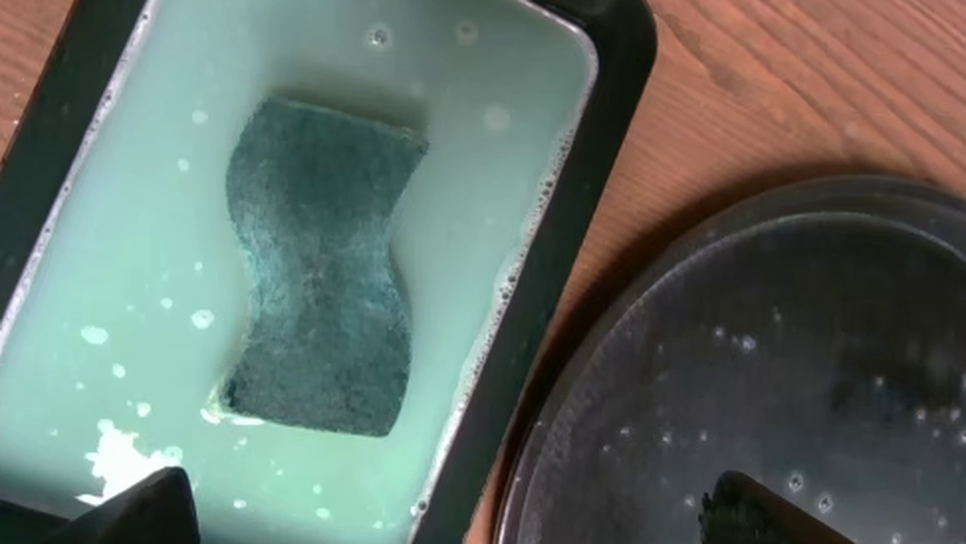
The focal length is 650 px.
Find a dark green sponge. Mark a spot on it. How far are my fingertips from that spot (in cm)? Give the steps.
Where the fingertips would meet: pixel (444, 505), depth ≈ 9.5 cm
Dark green sponge: pixel (322, 265), depth ≈ 22.8 cm
Forward = object depth - fingertip depth = 22.8 - 9.5 = 13.3 cm
Right of the fingertips ≈ -4.4 cm
Down from the fingertips ≈ -3.8 cm
Straight-line distance = √(forward² + right² + down²) = √(13.3² + (-4.4)² + (-3.8)²) = 14.5 cm
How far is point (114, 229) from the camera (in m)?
0.23
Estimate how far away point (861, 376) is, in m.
0.32
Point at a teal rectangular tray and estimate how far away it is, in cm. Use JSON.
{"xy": [50, 318], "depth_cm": 23.1}
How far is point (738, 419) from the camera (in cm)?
30.5
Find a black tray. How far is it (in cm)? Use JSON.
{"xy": [845, 318], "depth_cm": 31.5}
